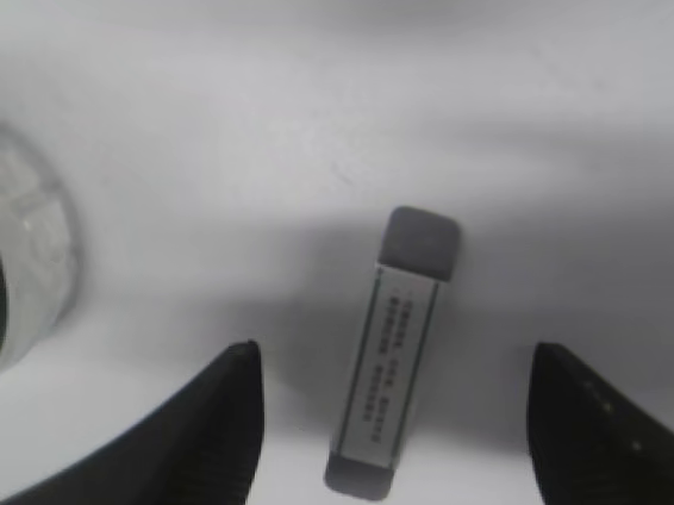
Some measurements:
How far is the grey-tipped white eraser from where the picture was taken?
12.2 cm
will need to grip the grey-tipped white eraser, how wide is it
1.3 cm
Estimate the physical length of the grey-tipped white eraser from the picture.
6.5 cm
